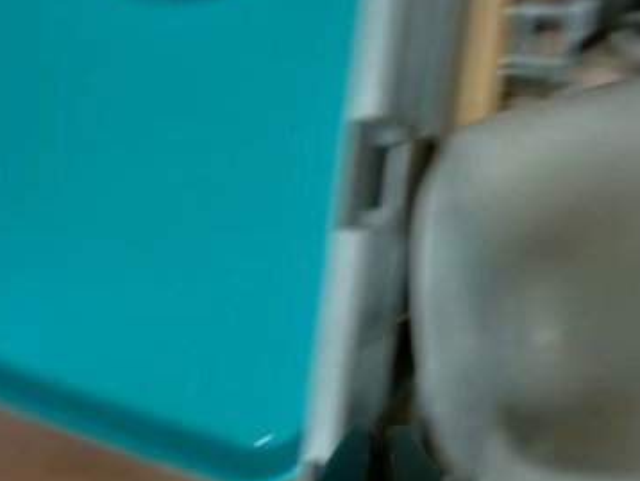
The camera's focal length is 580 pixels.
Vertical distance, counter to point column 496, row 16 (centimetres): 2.6
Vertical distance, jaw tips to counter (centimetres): 15.4
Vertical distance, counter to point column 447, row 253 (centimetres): 9.1
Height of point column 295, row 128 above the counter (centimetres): 0.0
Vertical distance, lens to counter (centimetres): 24.1
